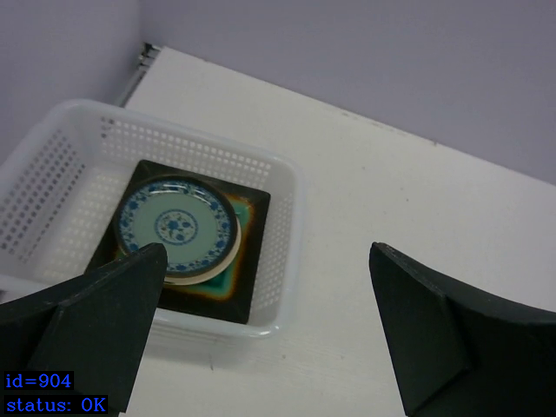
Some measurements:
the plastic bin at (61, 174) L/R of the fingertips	left
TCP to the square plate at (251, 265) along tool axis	15.3 cm
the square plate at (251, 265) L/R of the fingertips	left
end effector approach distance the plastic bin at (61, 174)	23.4 cm
